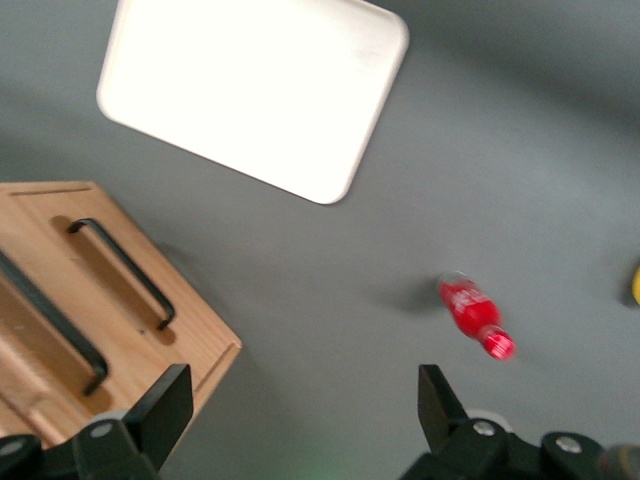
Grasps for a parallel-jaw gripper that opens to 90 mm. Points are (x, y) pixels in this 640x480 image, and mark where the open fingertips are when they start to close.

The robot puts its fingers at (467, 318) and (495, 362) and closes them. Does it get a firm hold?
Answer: Yes

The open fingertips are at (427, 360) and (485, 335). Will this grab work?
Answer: No

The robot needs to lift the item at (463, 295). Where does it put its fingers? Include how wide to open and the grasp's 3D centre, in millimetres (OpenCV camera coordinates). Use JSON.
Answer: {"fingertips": [[479, 355], [512, 322]], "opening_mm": 52, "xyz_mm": [188, 108, 421]}

